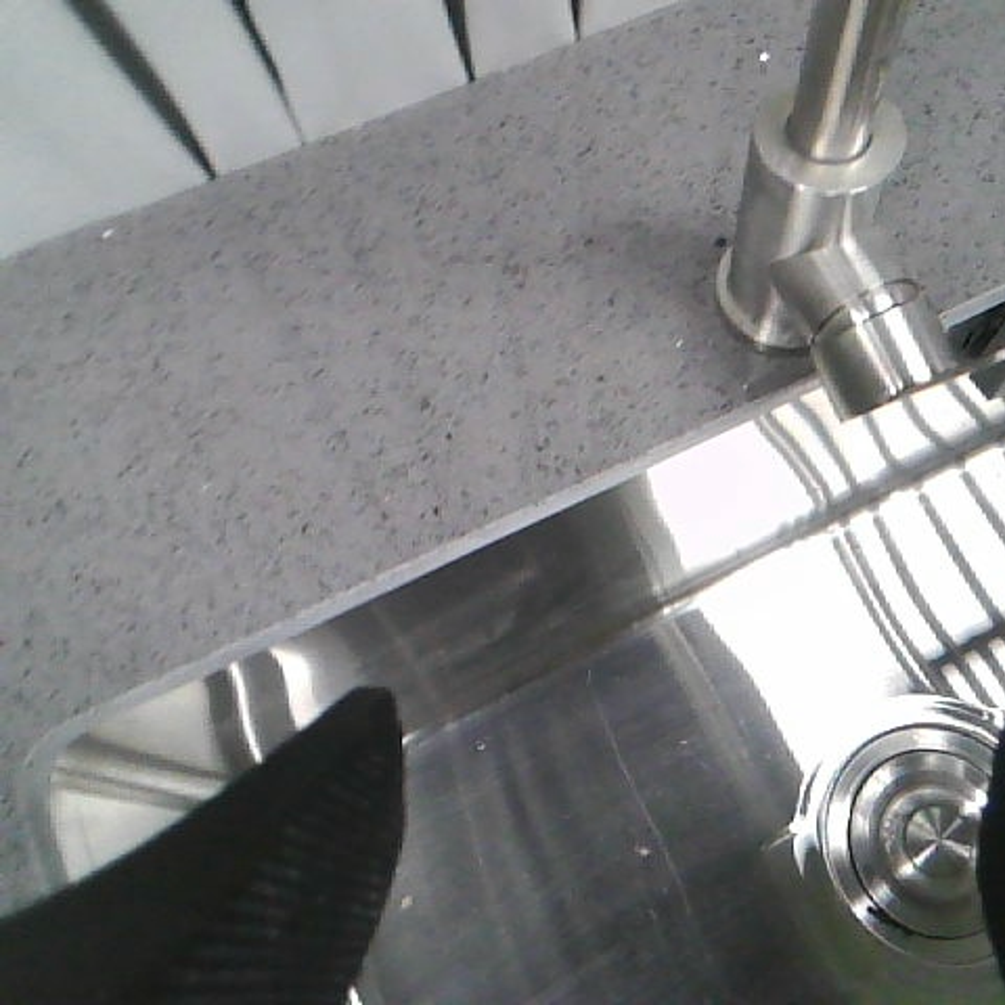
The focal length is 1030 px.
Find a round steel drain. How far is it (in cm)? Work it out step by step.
Location: (890, 811)
Edges: (890, 945), (904, 699)
Size in the image = √((904 − 890)² + (945 − 699)²) = 246 px
True size ≈ 11.5 cm
Depth = focal length × true size ÷ size in the image = 1030 × 11.5 ÷ 246 = 48.2 cm
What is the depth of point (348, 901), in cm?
9.8
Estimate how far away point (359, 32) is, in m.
0.353
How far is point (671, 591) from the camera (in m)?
0.516
